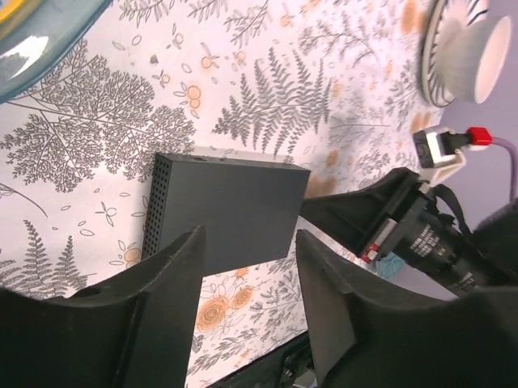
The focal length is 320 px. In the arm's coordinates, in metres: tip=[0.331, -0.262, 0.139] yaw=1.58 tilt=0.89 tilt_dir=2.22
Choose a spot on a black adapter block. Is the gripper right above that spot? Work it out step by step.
Black adapter block: at (245, 201)
Spot straight below the gripper: (137, 177)
Gap right in the picture ≈ 0.081 m
Gap up in the picture ≈ -0.036 m
Picture right, in the arm's axes = (cos(yaw), sin(yaw)) = (cos(1.58), sin(1.58)) = (-0.009, 1.000)
Picture up, in the arm's axes = (-sin(yaw), cos(yaw)) = (-1.000, -0.009)
Move = gap right × picture right + gap up × picture up = 0.081 × (-0.009, 1.000) + (-0.036) × (-1.000, -0.009) = (0.035, 0.081) m
Goal = tip + move = (0.331, -0.262) + (0.035, 0.081) = (0.366, -0.181) m
Length of the move = √(0.035² + 0.081²) = 0.088 m
Lined up (within 0.02 m)? 0.088 ≥ 0.02, so no
